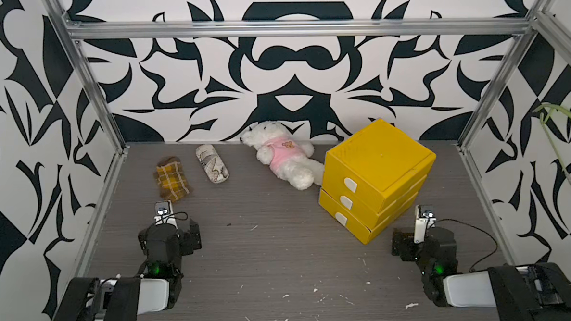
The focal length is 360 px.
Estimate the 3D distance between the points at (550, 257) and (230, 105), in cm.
96.3
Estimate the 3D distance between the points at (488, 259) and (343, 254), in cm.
35.3
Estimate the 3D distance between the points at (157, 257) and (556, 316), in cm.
65.4
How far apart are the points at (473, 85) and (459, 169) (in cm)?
26.9
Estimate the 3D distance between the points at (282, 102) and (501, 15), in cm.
62.6
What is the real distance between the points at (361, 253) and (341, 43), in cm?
57.6
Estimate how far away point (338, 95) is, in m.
1.135
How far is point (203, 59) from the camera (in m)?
1.033
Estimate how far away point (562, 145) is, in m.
0.854
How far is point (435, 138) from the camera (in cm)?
126.4
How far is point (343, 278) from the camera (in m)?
0.930
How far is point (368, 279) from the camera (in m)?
0.931
